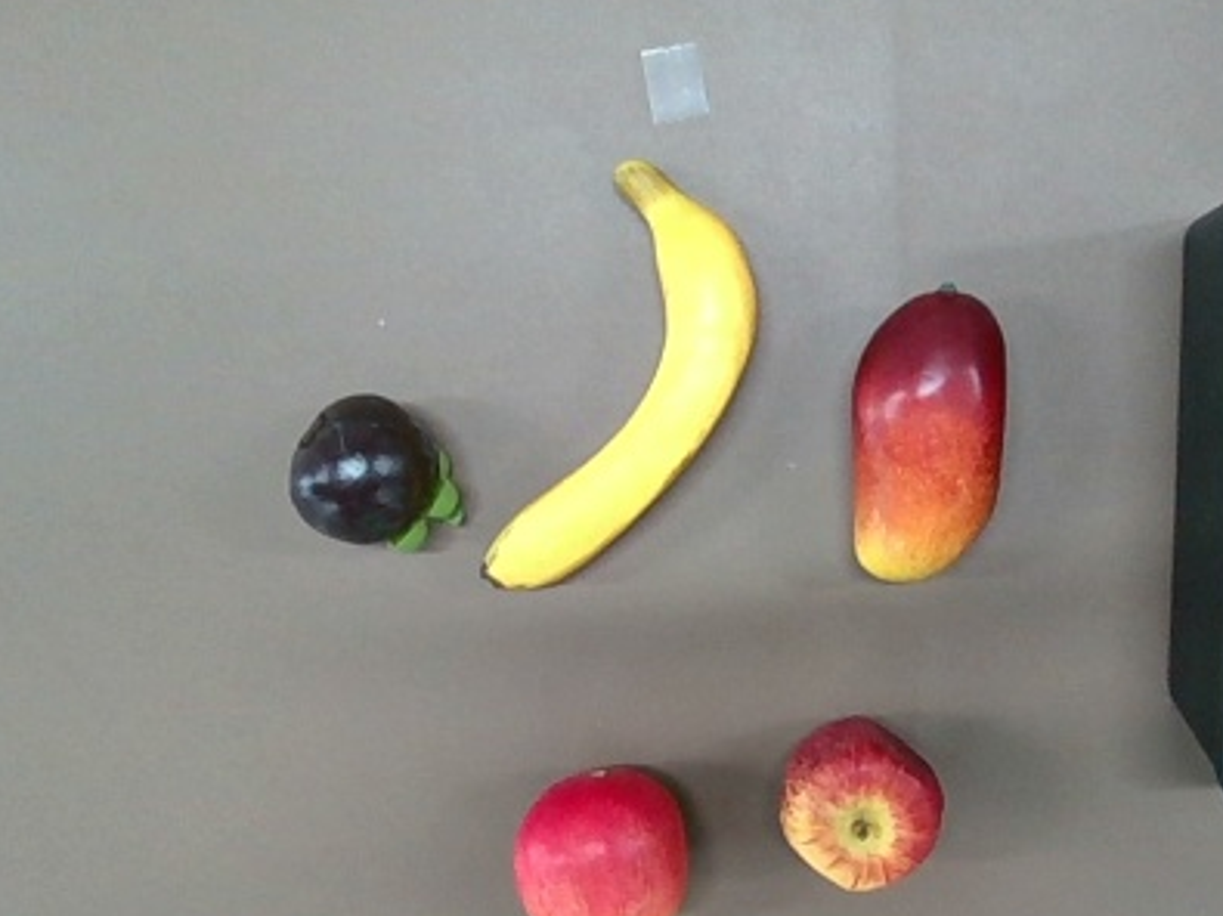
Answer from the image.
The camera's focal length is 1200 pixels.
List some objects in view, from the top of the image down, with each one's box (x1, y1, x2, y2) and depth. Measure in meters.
yellow banana: [483, 161, 759, 588], 0.487 m
red apple: [851, 285, 1006, 582], 0.471 m
red apple: [780, 715, 944, 891], 0.500 m

